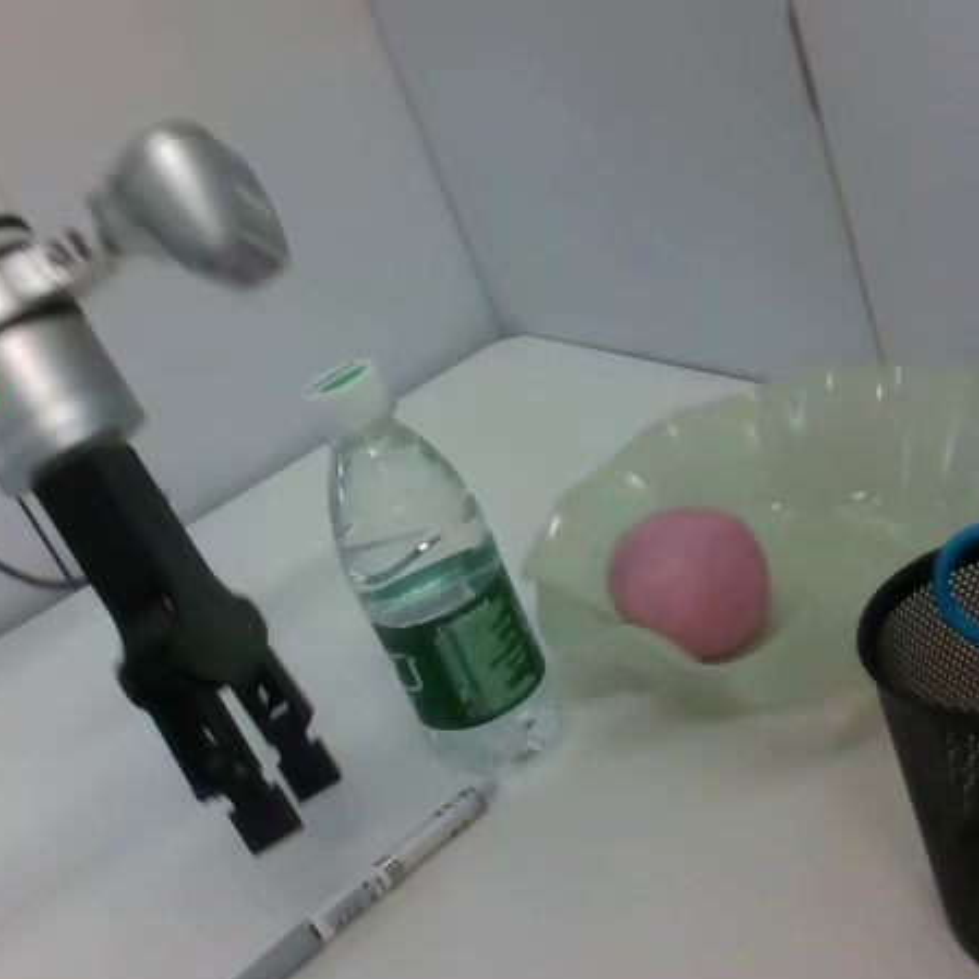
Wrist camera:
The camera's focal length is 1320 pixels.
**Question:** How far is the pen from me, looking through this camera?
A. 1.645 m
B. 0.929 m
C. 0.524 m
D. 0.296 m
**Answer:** C

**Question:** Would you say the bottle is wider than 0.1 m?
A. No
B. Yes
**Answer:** A

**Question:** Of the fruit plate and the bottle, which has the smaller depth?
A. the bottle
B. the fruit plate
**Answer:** A

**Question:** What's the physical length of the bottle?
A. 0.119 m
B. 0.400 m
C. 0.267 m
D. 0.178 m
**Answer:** D

